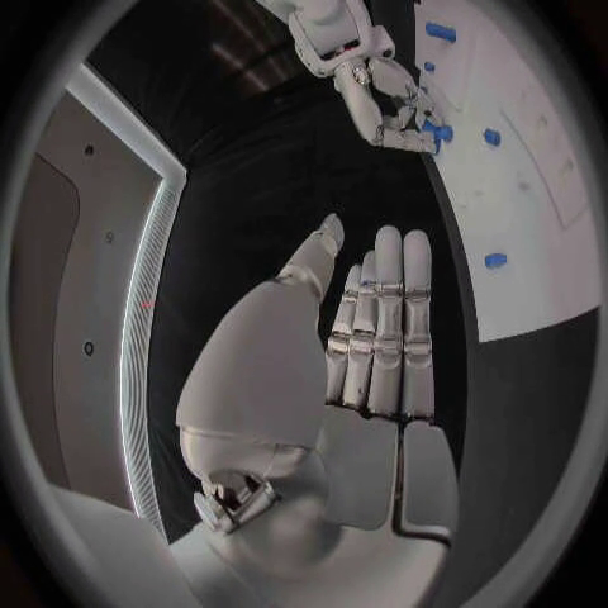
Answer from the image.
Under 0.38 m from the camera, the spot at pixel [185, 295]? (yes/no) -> no
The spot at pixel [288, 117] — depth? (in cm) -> 99.6 cm
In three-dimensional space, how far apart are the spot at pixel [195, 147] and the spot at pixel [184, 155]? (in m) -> 0.148 m
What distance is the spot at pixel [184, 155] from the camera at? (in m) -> 1.239 m
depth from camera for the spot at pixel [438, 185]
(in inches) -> 9.1 in
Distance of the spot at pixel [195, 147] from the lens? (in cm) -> 123.0 cm
